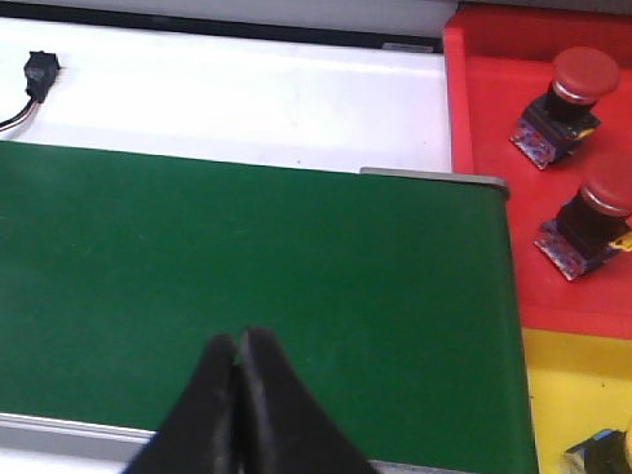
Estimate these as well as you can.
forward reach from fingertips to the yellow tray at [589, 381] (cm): 19.6
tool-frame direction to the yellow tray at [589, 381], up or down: down
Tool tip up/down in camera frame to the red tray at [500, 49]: up
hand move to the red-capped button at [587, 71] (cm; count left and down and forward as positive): (-20.1, -1.4, +28.2)
